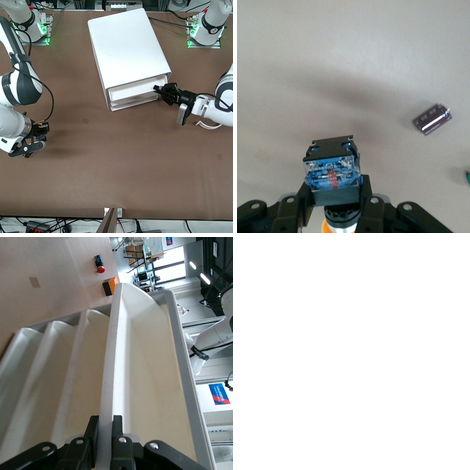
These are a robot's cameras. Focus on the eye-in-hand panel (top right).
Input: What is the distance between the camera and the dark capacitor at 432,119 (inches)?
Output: Relative to the camera, the dark capacitor at 432,119 sits at a depth of 11.8in.
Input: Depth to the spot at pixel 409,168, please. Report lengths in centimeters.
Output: Along the camera's viewing axis, the spot at pixel 409,168 is 34.6cm out.
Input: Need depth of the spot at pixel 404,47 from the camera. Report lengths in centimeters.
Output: Seen from the camera, the spot at pixel 404,47 lies at a depth of 30.0cm.
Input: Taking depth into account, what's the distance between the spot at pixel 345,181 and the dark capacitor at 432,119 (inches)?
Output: From the spot at pixel 345,181 to the dark capacitor at 432,119 it is 8.6in.
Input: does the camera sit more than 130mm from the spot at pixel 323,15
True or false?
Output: true
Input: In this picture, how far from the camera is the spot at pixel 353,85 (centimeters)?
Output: The camera sees the spot at pixel 353,85 at a depth of 31.8cm.
